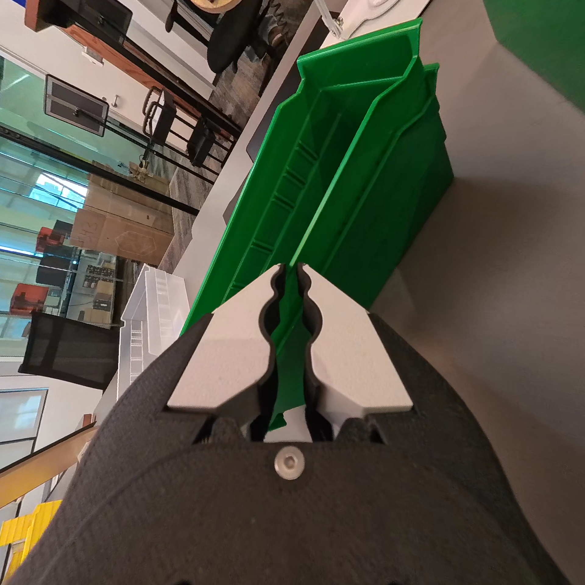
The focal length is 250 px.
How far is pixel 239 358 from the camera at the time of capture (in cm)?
7.7

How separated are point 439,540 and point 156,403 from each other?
65mm

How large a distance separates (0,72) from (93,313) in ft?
10.99

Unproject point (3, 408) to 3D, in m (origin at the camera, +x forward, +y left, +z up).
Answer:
(3.441, 4.056, -1.630)

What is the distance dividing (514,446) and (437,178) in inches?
7.52

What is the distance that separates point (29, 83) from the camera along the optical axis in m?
2.96

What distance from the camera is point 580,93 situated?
0.491ft

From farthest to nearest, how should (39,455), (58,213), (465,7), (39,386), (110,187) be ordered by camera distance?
1. (58,213)
2. (39,386)
3. (110,187)
4. (39,455)
5. (465,7)

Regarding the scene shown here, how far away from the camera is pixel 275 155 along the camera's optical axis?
20.6 cm

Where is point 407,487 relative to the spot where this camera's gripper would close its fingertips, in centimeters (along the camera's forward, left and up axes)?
(-10.6, -2.1, -5.2)

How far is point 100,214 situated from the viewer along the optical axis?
2.65 meters

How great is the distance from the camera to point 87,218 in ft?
8.67

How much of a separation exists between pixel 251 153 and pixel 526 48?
0.43m

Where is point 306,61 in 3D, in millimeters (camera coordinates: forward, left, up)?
(180, -10, 170)

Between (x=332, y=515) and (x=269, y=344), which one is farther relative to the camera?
(x=269, y=344)

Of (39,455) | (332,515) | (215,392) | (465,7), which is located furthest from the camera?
(39,455)

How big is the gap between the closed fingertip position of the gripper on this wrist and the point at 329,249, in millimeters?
26

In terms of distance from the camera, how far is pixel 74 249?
473.9 centimetres

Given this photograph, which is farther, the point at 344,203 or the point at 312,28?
the point at 312,28

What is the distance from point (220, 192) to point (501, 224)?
1.829ft

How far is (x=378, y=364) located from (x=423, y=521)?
3.7 cm

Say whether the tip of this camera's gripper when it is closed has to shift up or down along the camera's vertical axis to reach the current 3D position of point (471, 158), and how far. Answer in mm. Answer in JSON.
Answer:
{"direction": "up", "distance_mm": 96}

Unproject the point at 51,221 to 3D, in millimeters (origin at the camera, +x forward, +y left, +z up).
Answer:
(4345, 4264, 1249)

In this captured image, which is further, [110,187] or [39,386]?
[39,386]

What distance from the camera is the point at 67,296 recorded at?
14.237 feet

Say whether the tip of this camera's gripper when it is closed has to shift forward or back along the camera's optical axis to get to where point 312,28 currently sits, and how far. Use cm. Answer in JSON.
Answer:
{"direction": "forward", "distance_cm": 27.6}

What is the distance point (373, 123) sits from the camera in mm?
127
